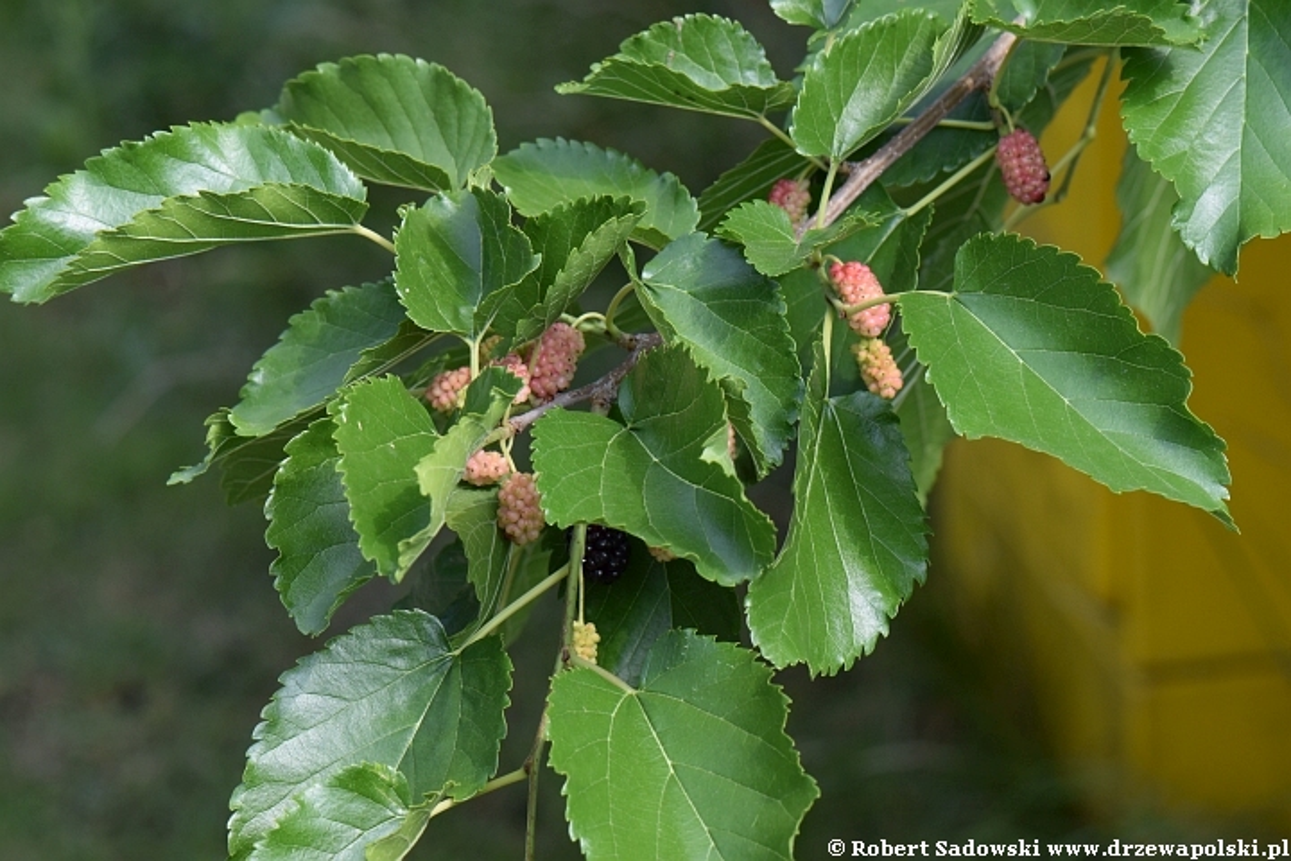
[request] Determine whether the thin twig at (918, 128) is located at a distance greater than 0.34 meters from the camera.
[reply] Yes
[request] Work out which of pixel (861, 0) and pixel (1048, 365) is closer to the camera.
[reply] pixel (1048, 365)
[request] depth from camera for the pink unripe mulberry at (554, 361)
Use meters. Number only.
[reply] 0.50
